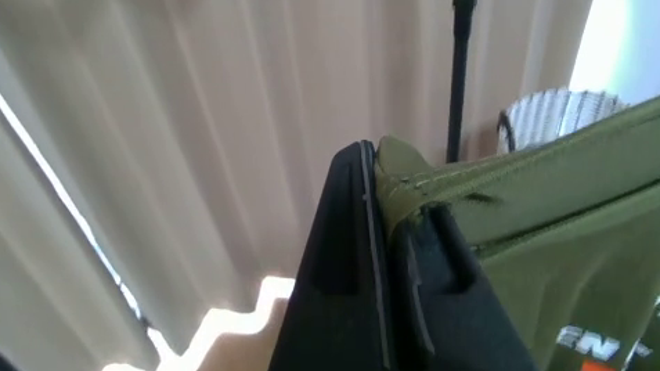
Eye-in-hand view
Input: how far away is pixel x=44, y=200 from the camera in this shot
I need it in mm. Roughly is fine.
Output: About 718 mm.
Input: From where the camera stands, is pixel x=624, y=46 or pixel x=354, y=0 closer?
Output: Pixel x=354, y=0.
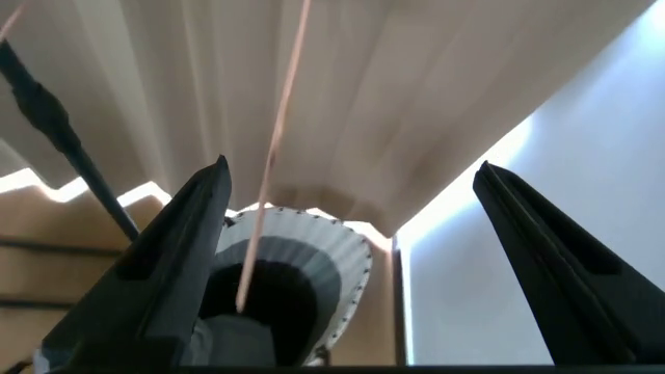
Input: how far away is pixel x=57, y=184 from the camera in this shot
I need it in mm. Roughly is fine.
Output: About 979 mm.
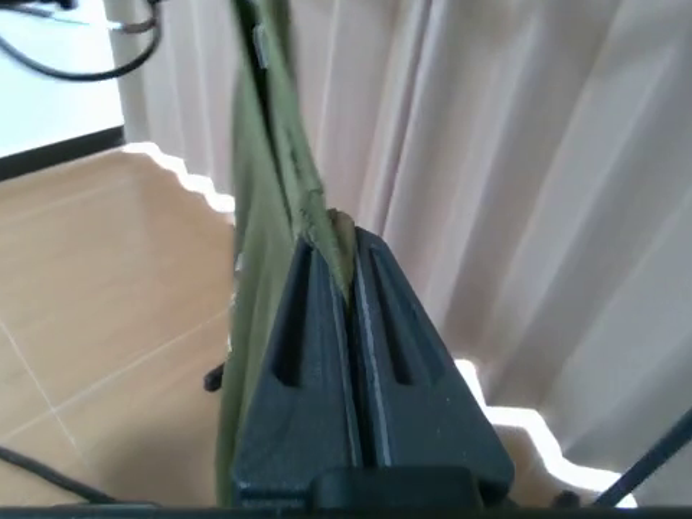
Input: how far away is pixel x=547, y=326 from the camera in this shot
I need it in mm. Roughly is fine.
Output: About 990 mm.
